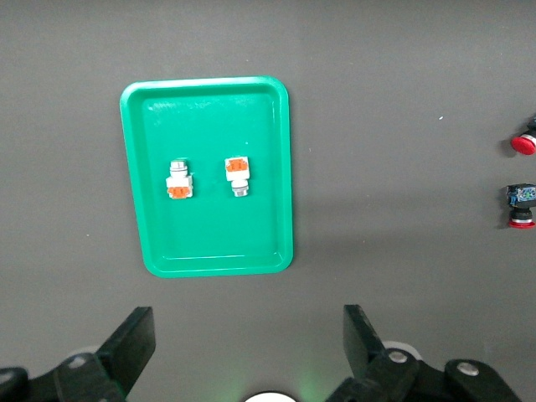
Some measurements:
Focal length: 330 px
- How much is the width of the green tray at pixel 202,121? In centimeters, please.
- It measures about 26.3 centimeters.
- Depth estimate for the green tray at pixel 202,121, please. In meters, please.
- Around 0.537 meters.
